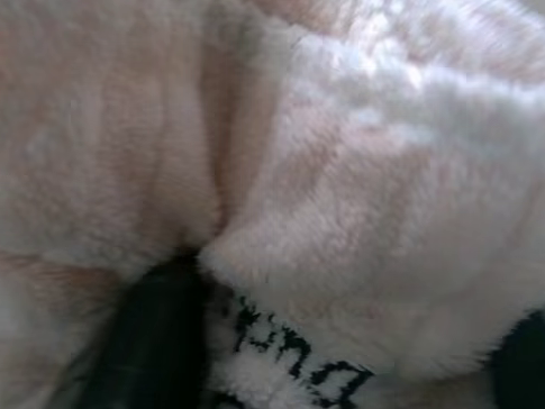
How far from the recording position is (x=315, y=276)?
0.061 meters

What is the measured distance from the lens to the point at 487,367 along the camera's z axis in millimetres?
70

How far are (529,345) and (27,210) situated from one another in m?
0.077

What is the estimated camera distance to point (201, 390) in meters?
0.076

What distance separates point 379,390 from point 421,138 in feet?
0.129

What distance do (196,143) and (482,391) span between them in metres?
0.062

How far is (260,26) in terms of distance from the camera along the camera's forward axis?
0.221ft

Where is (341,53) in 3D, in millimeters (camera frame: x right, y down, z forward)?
(10, -21, 63)

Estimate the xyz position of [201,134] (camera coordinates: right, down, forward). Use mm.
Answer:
(-11, -11, 68)

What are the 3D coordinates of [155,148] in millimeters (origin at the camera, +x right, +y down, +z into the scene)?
(-17, -8, 67)

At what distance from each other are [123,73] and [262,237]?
3.1cm

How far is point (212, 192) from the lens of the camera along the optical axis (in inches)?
2.76

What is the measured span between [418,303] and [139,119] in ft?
0.158

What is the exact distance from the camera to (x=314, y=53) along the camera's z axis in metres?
0.064

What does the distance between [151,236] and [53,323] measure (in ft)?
0.076

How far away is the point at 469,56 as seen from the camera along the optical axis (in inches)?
2.43

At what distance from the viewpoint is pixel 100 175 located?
6.6cm

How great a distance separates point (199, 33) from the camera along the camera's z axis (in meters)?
0.066
